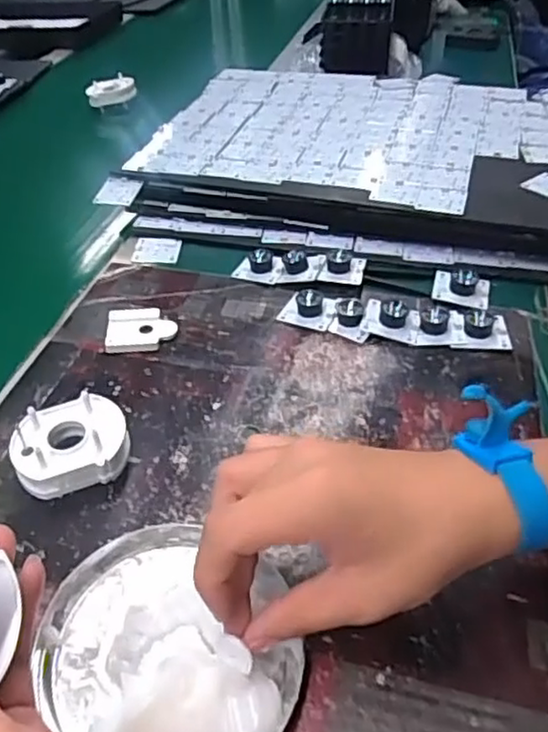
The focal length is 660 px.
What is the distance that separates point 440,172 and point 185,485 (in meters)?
0.409

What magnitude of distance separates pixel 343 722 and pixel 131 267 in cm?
40.0

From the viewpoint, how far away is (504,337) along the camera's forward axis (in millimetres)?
518

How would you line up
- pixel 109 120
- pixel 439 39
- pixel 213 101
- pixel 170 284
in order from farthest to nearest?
pixel 439 39, pixel 109 120, pixel 213 101, pixel 170 284

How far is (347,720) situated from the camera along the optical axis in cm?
32.5

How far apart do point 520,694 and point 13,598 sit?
0.236 metres

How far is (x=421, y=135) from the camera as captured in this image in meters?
0.709

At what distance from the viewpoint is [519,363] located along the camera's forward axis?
0.500 m

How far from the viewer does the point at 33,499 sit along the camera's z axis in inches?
15.96

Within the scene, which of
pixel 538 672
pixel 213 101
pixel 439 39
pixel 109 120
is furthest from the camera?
pixel 439 39

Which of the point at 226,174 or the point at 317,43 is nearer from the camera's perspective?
the point at 226,174

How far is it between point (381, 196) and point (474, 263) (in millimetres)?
102

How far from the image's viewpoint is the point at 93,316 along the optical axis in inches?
21.18

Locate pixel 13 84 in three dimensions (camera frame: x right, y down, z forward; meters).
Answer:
(-0.414, -0.447, 0.988)

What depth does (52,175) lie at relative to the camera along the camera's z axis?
93.2cm

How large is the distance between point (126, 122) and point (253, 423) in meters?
0.656

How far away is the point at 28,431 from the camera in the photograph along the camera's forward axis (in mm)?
417

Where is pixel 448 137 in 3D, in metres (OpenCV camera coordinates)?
(0.188, -0.247, 0.705)

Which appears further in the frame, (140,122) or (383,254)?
(140,122)

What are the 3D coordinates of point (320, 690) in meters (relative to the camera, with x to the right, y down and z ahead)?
(0.021, 0.151, 0.334)

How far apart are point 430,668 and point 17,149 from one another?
832 mm

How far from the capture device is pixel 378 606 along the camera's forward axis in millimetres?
307

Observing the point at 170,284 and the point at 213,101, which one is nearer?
the point at 170,284
